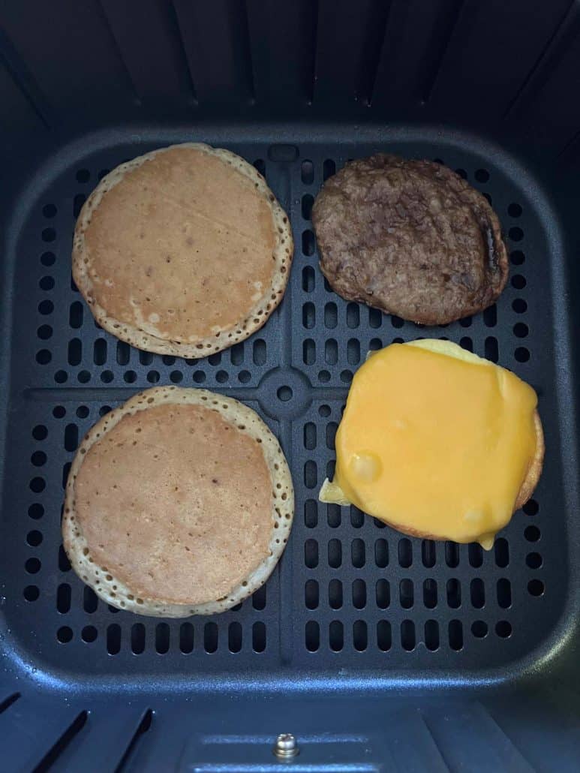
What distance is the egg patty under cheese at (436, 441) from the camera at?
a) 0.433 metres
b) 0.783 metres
a

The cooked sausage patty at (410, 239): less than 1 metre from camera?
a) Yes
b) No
a

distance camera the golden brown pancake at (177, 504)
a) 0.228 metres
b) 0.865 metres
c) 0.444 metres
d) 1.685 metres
c

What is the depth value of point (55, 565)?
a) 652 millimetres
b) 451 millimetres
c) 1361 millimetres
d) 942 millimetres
b

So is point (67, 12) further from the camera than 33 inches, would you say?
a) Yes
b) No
b

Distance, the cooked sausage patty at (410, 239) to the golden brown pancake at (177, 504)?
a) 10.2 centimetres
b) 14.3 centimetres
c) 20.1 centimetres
b

